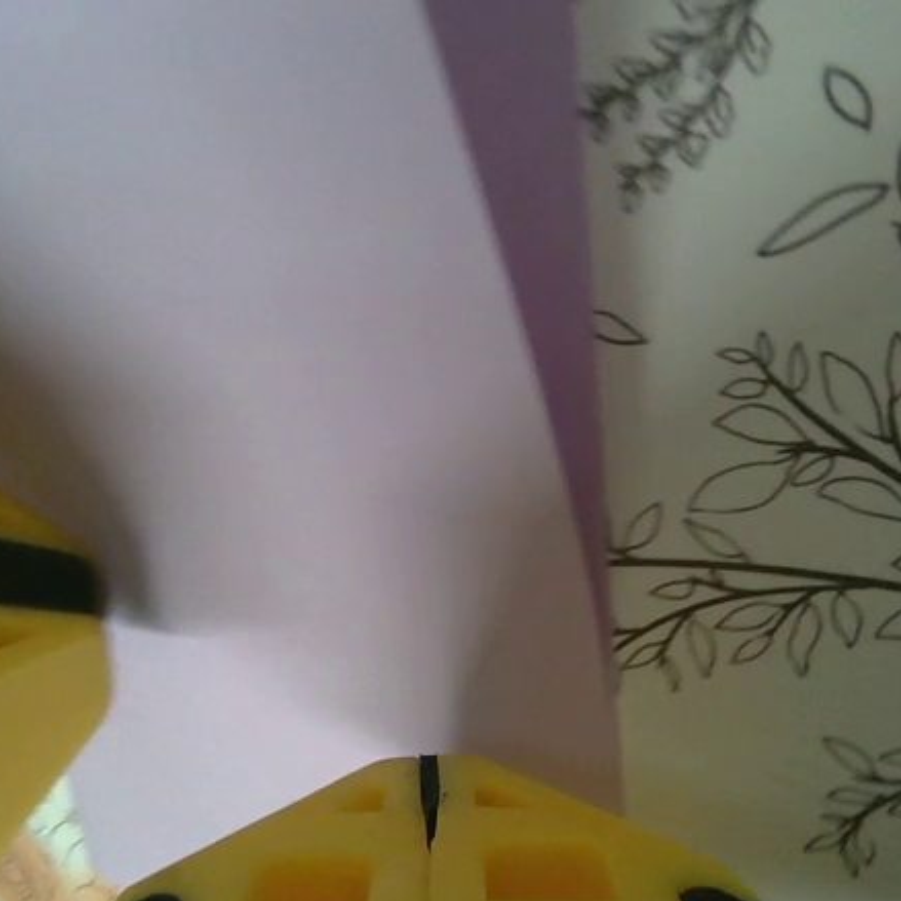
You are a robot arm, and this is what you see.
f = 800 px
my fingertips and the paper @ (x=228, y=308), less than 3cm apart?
no
